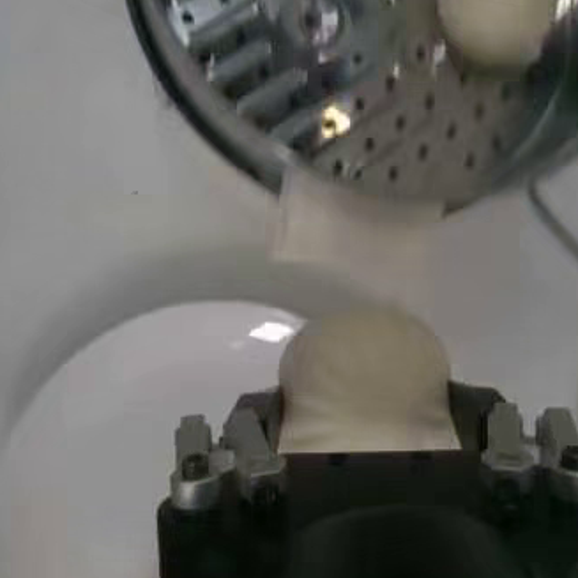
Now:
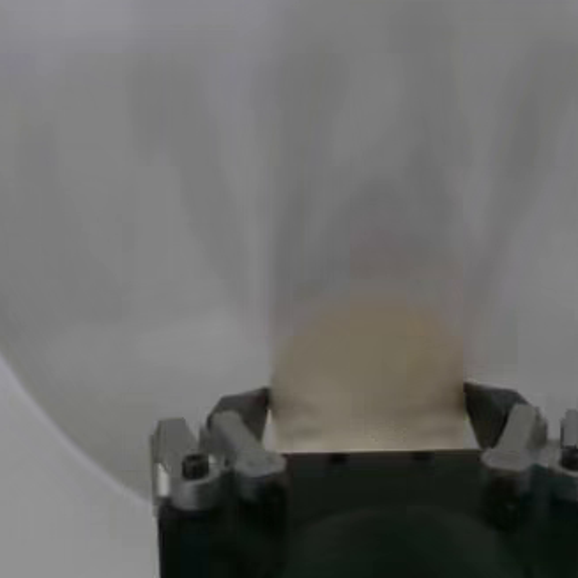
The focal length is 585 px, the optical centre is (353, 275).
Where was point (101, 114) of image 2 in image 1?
[79, 469]
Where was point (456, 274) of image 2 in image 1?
hidden
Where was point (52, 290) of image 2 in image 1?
[28, 559]
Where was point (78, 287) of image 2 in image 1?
[42, 557]
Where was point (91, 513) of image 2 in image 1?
out of view
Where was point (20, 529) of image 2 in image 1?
out of view
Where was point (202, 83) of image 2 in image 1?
[134, 458]
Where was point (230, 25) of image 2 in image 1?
[154, 432]
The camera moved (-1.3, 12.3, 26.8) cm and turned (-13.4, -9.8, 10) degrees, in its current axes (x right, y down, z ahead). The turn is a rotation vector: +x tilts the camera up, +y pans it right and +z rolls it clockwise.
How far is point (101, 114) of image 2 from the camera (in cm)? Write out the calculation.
Same point in image 1: (79, 469)
Lens distortion: small
With the camera's turn undone = (79, 469) rotated by (13.4, 9.8, -10) degrees = (226, 351)
Disparity in y = 351 - 114 = 237 px
Pixels from centre = 351 - 275 = 76 px
Depth = (focal length * move down - pixels from centre * move ahead) / disparity = (585 * 12.3 - 76 * 26.8) / 237 = (7195.5 - 2036.8) / 237 = 5158.7 / 237 = 21.8 cm
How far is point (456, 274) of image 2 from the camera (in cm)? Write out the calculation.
Same point in image 1: hidden, so can't triangulate
Depth ≈ 24.6 cm
